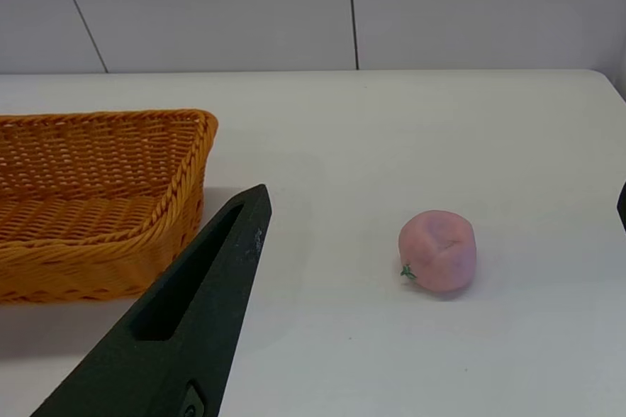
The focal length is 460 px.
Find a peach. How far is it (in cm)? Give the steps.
Pixel: (437, 240)
Opposite edges: (437, 210), (437, 291)
Size in pixels = 291 − 210 = 81 px
Physical size ≈ 6.8 cm
Depth = focal length × physical size / size in pixels = 460 × 6.8 / 81 = 38.6 cm
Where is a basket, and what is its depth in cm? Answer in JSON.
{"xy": [74, 186], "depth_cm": 49.9}
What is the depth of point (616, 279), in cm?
40.0
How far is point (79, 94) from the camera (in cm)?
69.7
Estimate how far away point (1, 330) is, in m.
0.377
